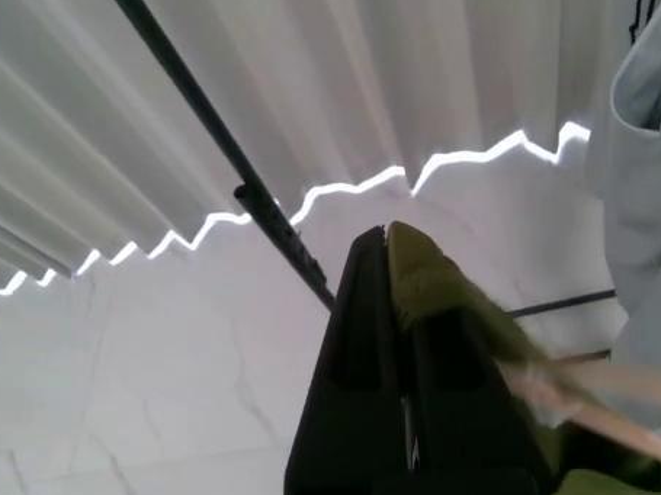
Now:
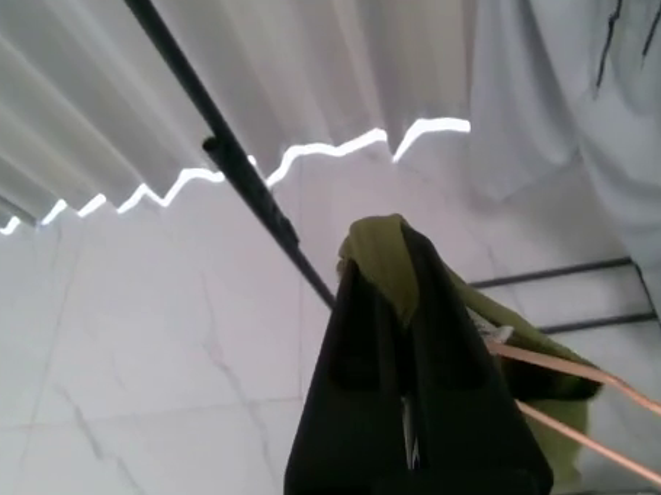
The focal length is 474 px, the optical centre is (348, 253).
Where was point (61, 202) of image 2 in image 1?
[94, 252]
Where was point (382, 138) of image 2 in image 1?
[400, 173]
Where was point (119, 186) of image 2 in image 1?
[148, 233]
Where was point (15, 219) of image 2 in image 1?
[50, 271]
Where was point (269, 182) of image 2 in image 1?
[293, 222]
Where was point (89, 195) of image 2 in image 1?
[120, 243]
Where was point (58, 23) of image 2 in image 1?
[92, 87]
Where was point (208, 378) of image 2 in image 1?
[240, 420]
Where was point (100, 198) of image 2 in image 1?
[132, 245]
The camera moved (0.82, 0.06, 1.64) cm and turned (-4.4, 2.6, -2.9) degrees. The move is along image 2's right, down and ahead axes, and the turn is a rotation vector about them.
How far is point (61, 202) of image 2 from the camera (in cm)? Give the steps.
Same point in image 1: (94, 252)
Lens distortion: small
Corrected for the turn = (94, 252) rotated by (4.4, -2.6, 2.9) degrees = (66, 201)
Shift in x = 66 − 61 = 5 px, too small to triangulate
Depth by eye ≈ 157.2 cm
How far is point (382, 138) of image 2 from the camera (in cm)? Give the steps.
Same point in image 1: (400, 173)
Lens distortion: small
Corrected for the turn = (400, 173) rotated by (4.4, -2.6, 2.9) degrees = (384, 138)
Shift in x = 384 − 382 = 2 px, too small to triangulate
Depth by eye ≈ 142.7 cm
